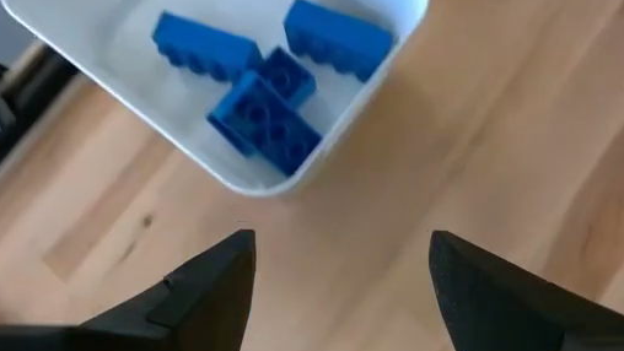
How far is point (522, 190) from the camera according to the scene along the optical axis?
0.793ft

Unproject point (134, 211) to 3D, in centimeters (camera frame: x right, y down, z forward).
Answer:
(-11.7, 2.4, 26.2)

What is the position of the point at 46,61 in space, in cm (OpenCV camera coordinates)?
(-18.2, -7.8, 27.2)

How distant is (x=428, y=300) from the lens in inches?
9.28

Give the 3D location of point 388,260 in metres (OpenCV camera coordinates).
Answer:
(0.047, 0.052, 0.242)

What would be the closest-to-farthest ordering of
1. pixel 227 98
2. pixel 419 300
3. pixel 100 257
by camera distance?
pixel 227 98, pixel 419 300, pixel 100 257

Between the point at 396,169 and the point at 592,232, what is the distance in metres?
0.122

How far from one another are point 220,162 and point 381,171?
0.104m

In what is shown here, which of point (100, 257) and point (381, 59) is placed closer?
point (381, 59)

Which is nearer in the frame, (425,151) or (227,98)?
(227,98)

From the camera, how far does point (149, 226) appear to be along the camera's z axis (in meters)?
0.259

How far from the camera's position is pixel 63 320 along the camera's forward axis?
253 millimetres

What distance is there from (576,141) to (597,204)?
0.131 feet

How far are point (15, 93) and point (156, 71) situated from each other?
9.5 centimetres

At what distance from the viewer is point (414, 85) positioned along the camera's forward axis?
0.852 ft

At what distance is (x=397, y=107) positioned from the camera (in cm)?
25.8

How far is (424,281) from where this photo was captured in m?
0.238

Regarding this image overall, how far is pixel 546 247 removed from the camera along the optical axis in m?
0.235

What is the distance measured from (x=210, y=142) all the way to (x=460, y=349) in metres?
0.209

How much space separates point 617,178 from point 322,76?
19.2 cm

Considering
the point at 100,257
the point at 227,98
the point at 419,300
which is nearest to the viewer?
the point at 227,98

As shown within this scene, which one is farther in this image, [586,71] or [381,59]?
[586,71]

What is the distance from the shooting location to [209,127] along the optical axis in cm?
26.4
